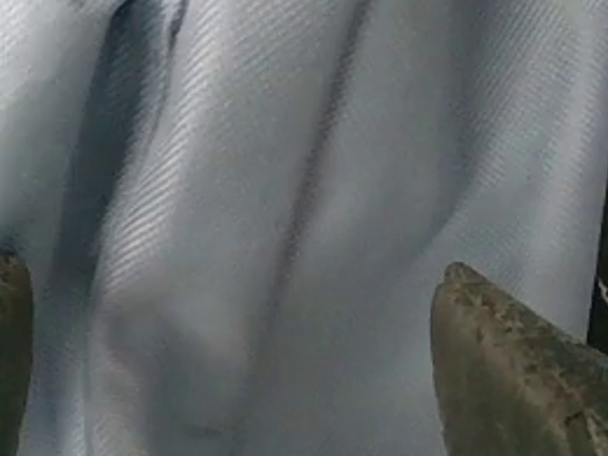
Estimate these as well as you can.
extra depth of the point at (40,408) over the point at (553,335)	0.044m
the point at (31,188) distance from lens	0.136m
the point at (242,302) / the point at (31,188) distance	0.036m
